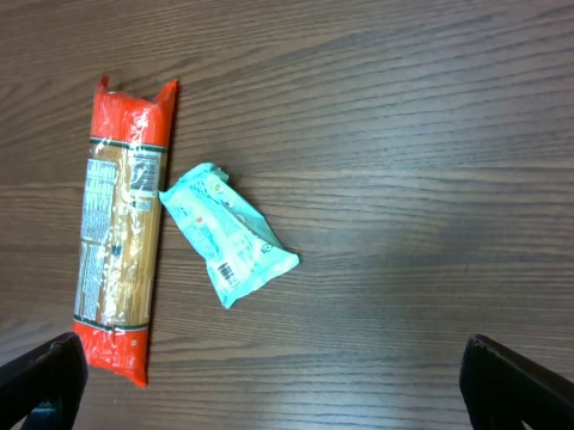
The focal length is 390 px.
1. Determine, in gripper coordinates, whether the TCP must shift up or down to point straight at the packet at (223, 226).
down
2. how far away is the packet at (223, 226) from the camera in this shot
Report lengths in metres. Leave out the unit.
0.354
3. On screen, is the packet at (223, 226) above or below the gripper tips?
above
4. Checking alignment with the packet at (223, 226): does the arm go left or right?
left
